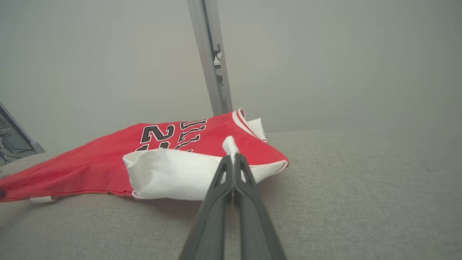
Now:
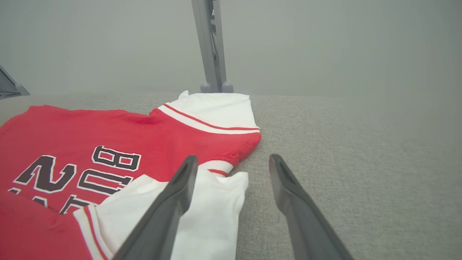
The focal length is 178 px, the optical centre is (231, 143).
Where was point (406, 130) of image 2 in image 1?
[423, 151]
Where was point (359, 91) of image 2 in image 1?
[361, 119]
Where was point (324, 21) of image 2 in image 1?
[318, 64]
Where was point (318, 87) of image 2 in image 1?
[322, 120]
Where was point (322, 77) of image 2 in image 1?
[324, 111]
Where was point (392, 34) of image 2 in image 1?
[380, 68]
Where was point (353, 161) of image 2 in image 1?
[384, 187]
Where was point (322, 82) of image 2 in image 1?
[325, 115]
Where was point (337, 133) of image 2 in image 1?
[360, 162]
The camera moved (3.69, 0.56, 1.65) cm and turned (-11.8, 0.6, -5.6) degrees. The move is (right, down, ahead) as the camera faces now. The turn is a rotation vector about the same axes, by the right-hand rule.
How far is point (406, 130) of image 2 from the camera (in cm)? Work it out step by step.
In image 1: (423, 151)
Lens distortion: too large to triangulate
Depth ≈ 22.9 cm
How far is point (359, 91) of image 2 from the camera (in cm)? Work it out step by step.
In image 1: (361, 119)
Lens distortion: small
With the camera's turn undone = (361, 119) rotated by (11.8, -0.6, 5.6) degrees = (367, 94)
Shift in x = 367 − 359 = 8 px, too small to triangulate
Depth ≈ 53.5 cm
